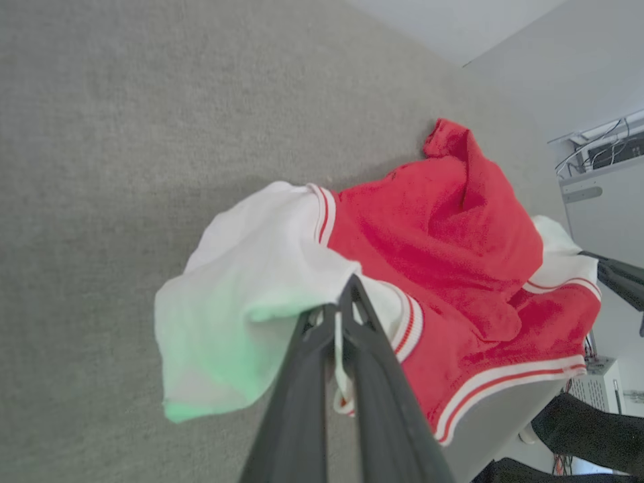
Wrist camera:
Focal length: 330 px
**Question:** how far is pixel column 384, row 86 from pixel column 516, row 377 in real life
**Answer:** About 27 centimeters.

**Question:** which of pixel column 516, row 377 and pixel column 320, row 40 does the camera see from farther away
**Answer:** Pixel column 320, row 40.

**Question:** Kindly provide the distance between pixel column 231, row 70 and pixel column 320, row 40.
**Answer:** About 10 centimeters.

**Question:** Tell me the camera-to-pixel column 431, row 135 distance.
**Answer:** About 33 centimeters.

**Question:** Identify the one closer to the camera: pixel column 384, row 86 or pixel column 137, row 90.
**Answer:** Pixel column 137, row 90.

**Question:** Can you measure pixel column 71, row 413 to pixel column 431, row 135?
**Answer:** About 34 centimeters.

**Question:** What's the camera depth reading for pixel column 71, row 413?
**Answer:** About 14 centimeters.

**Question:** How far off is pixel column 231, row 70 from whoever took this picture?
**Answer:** About 22 centimeters.

